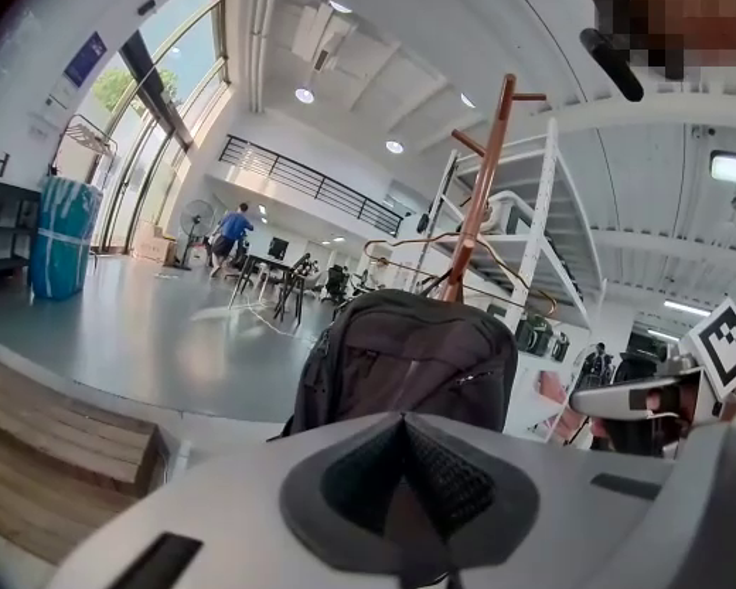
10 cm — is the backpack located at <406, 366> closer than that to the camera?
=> no
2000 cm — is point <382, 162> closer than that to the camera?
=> yes
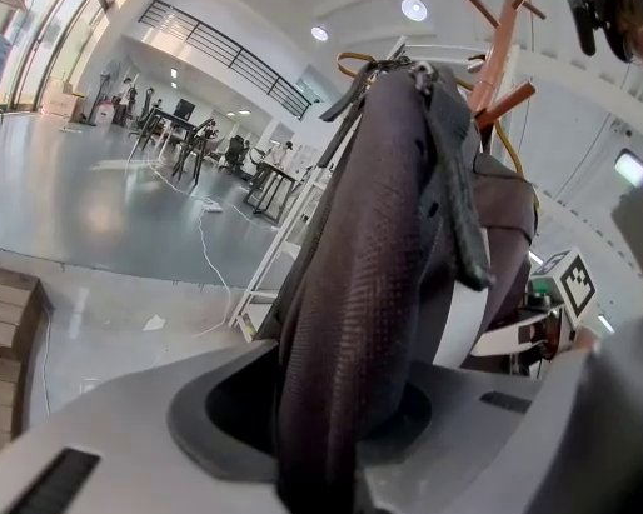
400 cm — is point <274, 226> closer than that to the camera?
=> yes
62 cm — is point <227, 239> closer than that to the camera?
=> no
